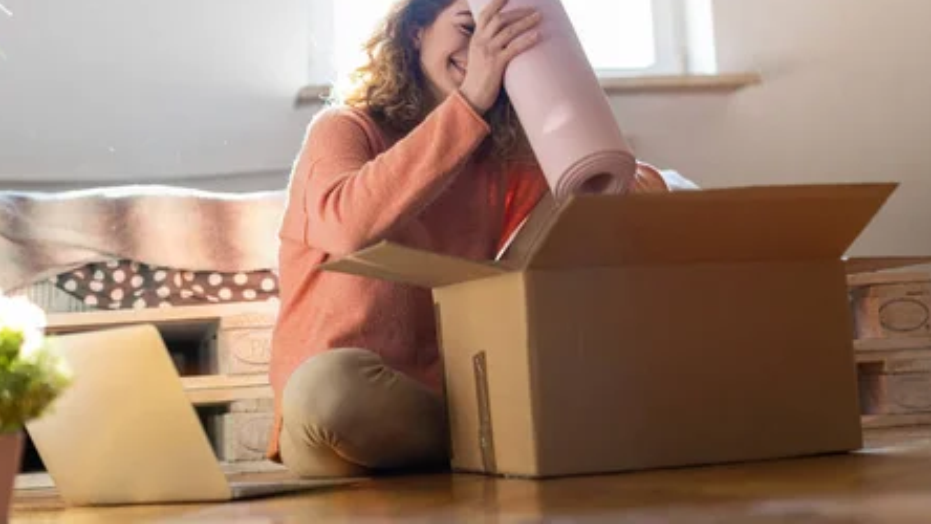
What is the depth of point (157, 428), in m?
1.602
